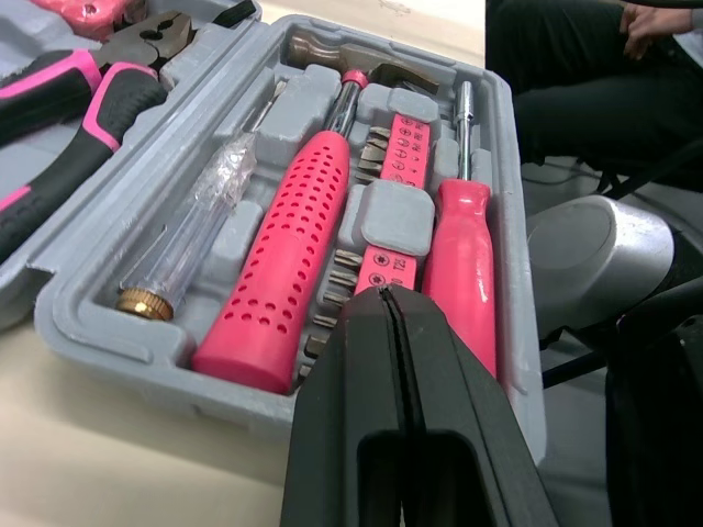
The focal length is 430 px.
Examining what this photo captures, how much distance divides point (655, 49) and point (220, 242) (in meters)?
1.04

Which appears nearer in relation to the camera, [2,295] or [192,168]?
[2,295]

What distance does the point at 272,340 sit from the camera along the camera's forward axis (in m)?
0.10

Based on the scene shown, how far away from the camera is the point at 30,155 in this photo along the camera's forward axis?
0.13 m

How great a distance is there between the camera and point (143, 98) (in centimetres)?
15.3

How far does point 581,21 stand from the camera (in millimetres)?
892

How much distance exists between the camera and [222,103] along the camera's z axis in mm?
161

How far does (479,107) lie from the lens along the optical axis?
8.05 inches

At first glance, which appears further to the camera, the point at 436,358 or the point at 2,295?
the point at 2,295

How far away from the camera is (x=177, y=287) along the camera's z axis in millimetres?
113

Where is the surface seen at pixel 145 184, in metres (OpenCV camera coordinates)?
(-0.061, -0.023, 0.126)

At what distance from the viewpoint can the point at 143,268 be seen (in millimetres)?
114

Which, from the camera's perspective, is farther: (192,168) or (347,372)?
(192,168)

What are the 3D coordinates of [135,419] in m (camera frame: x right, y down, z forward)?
(-0.049, 0.036, 0.097)

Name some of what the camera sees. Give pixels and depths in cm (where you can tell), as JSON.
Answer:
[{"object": "pink screwdriver", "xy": [461, 257], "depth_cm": 12.6}, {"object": "clear tester screwdriver", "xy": [186, 248]}]

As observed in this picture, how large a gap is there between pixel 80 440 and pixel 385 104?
0.521 ft

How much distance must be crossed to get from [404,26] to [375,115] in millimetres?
130

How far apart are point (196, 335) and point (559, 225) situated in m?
0.26
